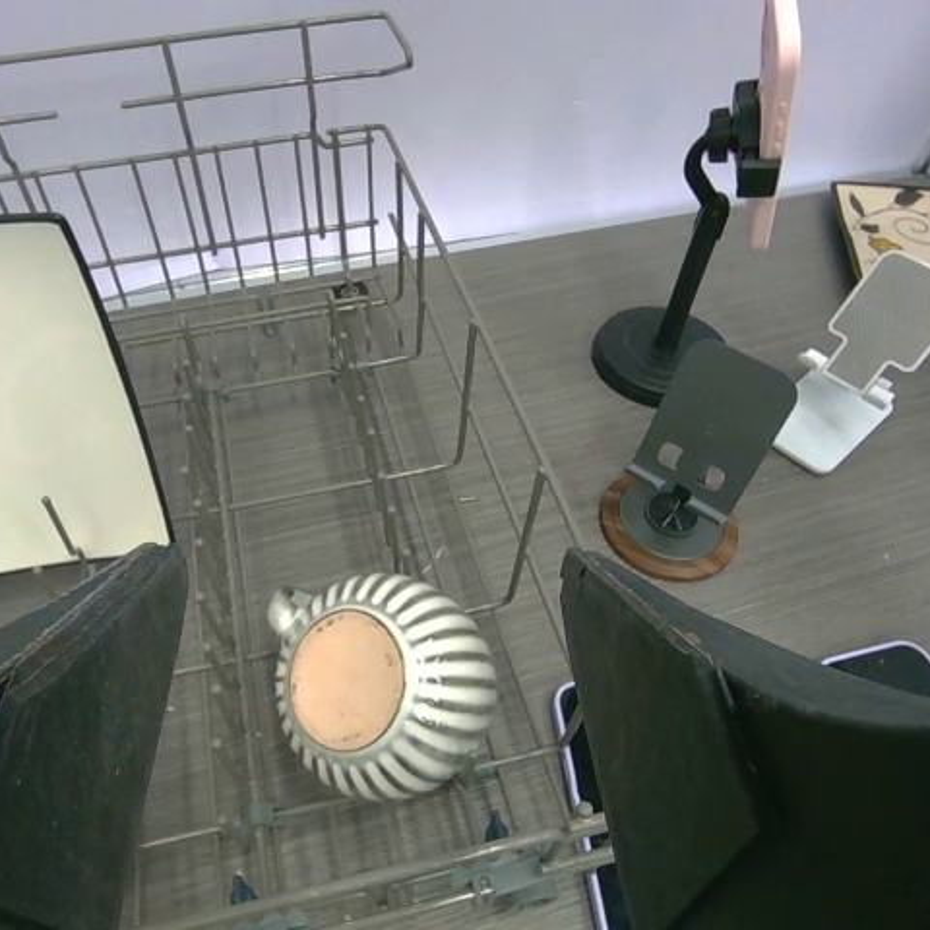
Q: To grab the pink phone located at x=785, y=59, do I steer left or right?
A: Right
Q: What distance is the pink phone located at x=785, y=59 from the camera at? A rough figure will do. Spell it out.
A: Thirty-nine centimetres
